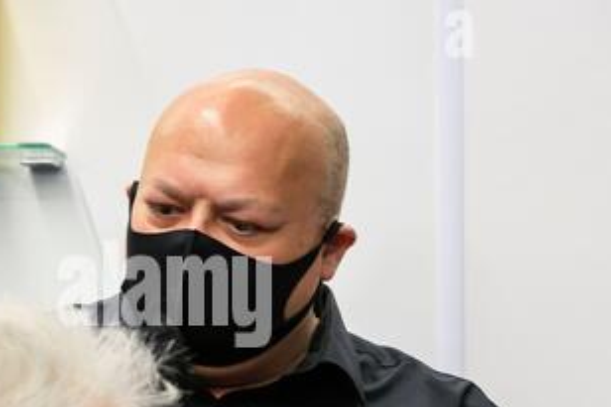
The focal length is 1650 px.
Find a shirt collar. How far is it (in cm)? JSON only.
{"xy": [316, 358], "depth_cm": 118.5}
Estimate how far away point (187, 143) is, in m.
1.151
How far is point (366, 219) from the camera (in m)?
1.327
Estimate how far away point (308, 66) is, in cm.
133.1
